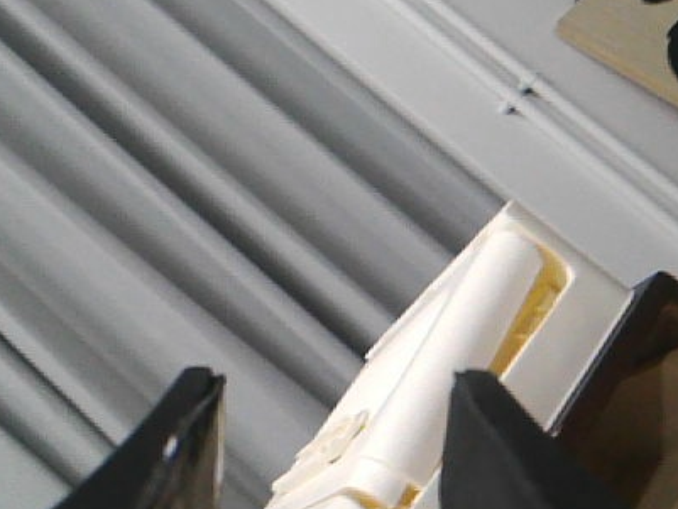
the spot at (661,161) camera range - 1068 mm
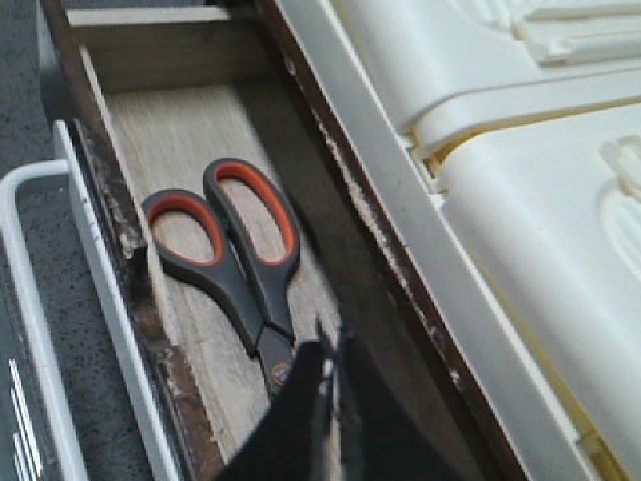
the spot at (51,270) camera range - 425 mm
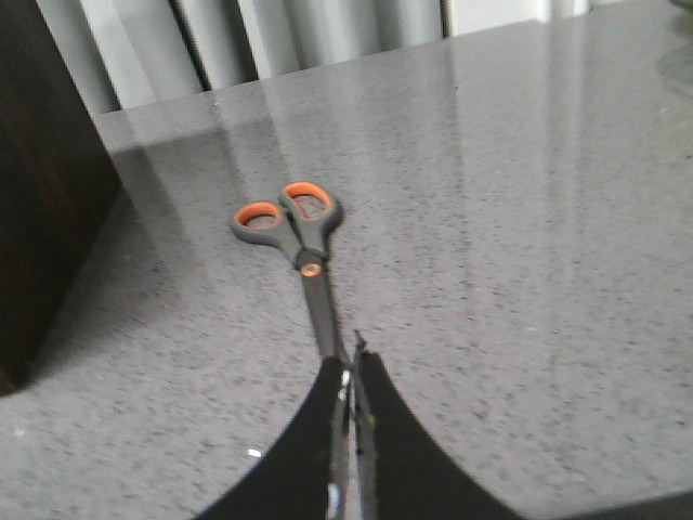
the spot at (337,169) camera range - 450 mm
